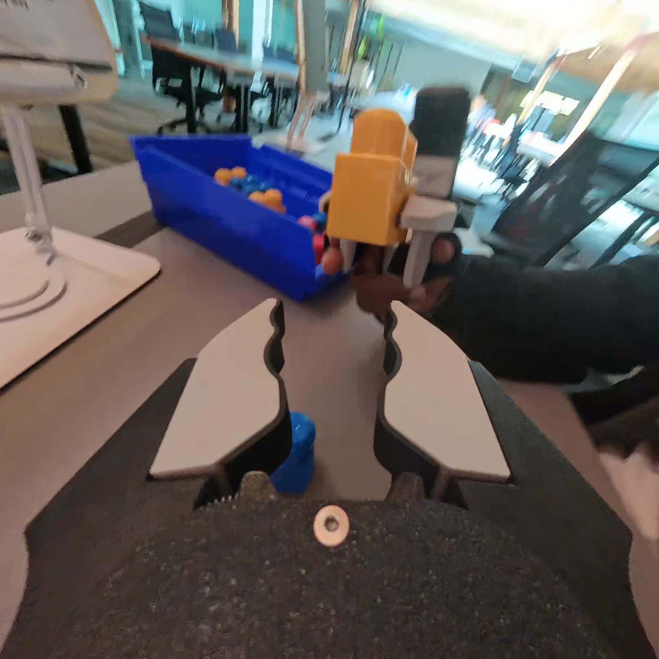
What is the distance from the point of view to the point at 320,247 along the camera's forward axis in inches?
14.15

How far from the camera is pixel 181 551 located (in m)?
0.047

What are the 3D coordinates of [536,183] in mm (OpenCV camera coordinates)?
(853, -606, 1168)

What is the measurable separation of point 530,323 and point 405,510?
1.194 feet

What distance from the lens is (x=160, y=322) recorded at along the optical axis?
11.43 inches

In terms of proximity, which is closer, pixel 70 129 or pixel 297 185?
pixel 297 185

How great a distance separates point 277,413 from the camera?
2.91 inches

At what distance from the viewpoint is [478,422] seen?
2.81 inches

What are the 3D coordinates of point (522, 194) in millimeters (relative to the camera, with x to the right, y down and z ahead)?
(821, -577, 1205)

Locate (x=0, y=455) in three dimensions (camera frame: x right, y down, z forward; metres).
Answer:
(-0.200, 0.076, 0.185)

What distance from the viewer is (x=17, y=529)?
162mm

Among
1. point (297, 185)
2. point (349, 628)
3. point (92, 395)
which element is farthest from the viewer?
point (297, 185)

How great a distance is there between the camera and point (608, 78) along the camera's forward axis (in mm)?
4530

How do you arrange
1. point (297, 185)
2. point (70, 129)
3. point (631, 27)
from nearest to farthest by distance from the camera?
point (297, 185) < point (70, 129) < point (631, 27)

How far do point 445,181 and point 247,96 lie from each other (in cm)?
434.8

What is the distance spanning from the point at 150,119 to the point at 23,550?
458.5 cm

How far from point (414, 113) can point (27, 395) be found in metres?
0.364

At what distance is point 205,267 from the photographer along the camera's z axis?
0.372 meters

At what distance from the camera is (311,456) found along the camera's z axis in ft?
0.620

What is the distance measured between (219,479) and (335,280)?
359 millimetres

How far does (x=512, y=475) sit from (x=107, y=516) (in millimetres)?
79

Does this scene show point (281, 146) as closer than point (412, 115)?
No

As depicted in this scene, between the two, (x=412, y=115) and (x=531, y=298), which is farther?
(x=531, y=298)
